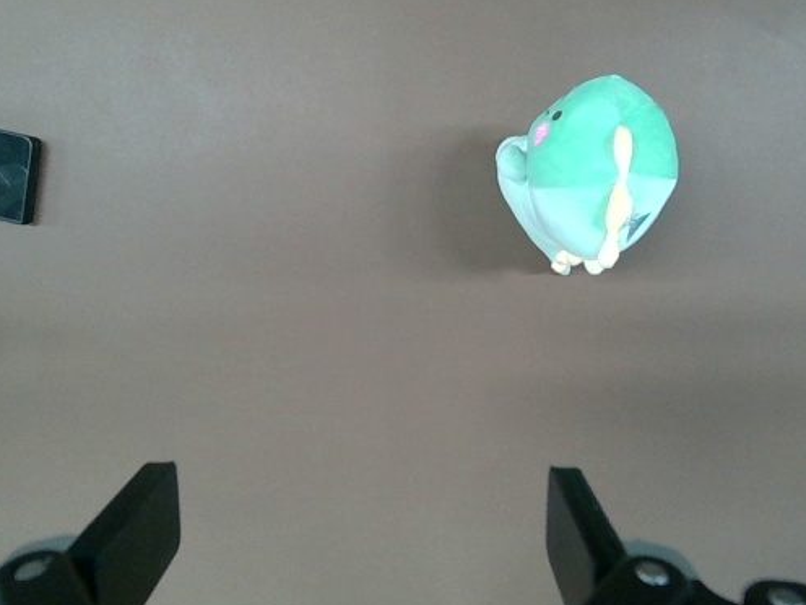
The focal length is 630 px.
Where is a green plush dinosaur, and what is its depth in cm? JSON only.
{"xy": [589, 178], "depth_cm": 42.2}
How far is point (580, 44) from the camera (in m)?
0.58
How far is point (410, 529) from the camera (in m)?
0.64
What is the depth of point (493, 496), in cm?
63.0
